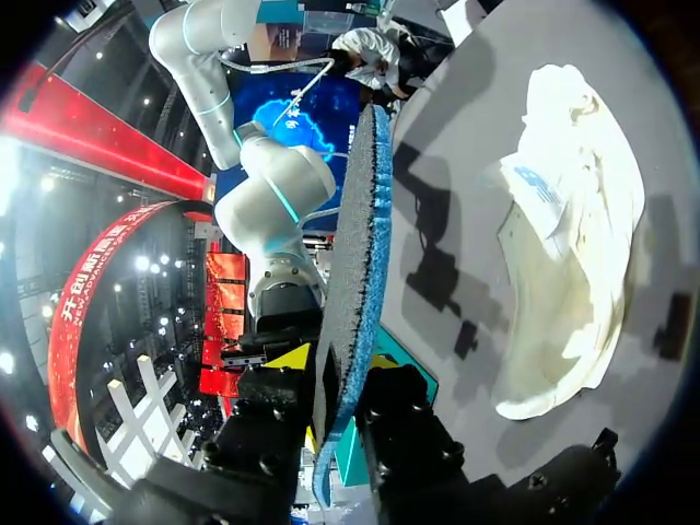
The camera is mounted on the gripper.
Q1. Find the distance between pixel [176, 248] and the camera.
A1. 5.18 metres.

Q2. I'd like the distance from the camera to pixel [179, 220].
A2. 5.14 metres.

Q3. From the camera's point of view, how much farther is pixel [178, 397] than pixel [418, 191]?
A3. 4.26 metres.

